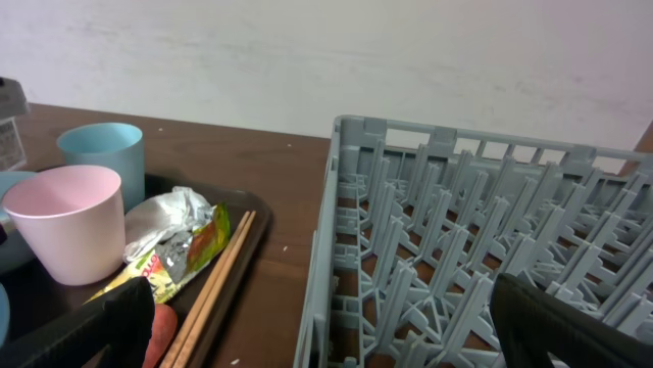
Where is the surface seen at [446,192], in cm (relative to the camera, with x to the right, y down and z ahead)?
(11.6, 0.9, 31.1)

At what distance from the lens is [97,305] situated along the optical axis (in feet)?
0.22

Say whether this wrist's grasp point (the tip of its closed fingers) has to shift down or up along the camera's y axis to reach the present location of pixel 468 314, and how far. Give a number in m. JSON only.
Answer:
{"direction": "down", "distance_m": 0.059}

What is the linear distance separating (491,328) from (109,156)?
351 mm

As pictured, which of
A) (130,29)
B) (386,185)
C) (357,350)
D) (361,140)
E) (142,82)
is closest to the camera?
(357,350)

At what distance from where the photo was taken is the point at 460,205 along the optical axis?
0.42 meters

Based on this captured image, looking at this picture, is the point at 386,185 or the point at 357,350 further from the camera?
the point at 386,185

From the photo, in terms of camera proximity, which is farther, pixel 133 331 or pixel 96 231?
pixel 96 231

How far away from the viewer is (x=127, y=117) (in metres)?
0.60

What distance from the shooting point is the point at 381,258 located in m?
0.29

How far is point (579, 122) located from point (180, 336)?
681 millimetres

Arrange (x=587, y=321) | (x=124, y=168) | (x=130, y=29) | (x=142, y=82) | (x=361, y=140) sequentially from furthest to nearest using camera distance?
1. (x=142, y=82)
2. (x=130, y=29)
3. (x=361, y=140)
4. (x=124, y=168)
5. (x=587, y=321)

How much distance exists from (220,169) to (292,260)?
0.685 ft

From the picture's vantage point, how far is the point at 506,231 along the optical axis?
0.39 m

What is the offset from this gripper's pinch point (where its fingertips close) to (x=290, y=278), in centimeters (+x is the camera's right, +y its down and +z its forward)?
(-3.2, 5.7, 22.2)

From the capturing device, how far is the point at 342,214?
0.39 meters

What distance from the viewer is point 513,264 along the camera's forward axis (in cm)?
30.6

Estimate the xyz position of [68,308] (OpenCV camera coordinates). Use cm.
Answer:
(-20.4, 10.0, 26.2)

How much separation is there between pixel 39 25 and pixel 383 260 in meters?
0.67

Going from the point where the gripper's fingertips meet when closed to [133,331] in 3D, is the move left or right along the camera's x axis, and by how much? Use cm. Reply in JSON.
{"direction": "left", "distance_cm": 4.1}

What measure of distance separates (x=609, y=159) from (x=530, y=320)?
0.55 meters

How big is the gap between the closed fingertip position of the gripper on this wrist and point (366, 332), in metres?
0.19

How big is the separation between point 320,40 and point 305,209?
28.7cm

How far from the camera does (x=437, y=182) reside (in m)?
0.45

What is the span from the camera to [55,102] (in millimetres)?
612

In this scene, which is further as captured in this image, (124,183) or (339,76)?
(339,76)

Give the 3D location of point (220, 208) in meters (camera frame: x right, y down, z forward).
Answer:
(-0.099, 0.025, 0.321)
